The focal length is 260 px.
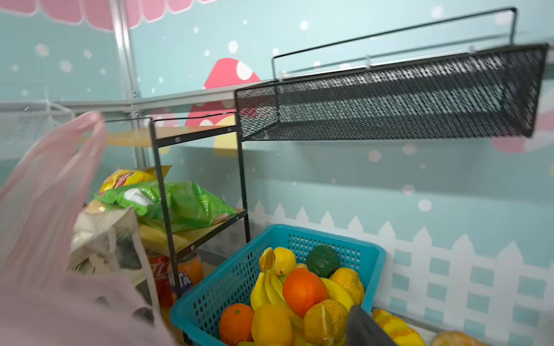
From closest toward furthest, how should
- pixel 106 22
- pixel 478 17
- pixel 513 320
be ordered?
pixel 478 17 → pixel 513 320 → pixel 106 22

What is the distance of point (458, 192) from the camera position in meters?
0.485

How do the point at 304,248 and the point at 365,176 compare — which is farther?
the point at 304,248

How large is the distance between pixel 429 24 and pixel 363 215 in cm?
33.5

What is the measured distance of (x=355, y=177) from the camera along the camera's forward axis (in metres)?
0.562

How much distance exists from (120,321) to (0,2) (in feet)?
2.740

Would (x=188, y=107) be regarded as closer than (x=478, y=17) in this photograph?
No

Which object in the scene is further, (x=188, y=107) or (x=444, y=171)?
(x=188, y=107)

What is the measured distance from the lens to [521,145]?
1.429ft

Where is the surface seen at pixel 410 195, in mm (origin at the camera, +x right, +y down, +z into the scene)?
(246, 40, 521)

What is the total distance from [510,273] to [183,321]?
1.741ft

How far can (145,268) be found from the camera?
38.3 centimetres

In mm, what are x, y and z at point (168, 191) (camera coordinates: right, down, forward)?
(-181, 29, 419)

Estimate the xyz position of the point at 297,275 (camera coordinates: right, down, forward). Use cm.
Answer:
(3.4, 17.0, 47.0)

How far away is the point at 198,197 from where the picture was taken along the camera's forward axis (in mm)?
482

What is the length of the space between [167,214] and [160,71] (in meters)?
0.543

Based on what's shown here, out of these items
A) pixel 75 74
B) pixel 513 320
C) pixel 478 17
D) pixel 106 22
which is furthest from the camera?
pixel 106 22

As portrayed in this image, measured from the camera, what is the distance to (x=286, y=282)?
473 millimetres

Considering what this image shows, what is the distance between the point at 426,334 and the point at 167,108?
786 millimetres

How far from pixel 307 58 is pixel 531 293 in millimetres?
540

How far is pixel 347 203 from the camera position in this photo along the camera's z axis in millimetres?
580

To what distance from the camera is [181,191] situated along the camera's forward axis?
1.450 feet

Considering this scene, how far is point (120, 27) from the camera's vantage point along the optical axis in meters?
0.758
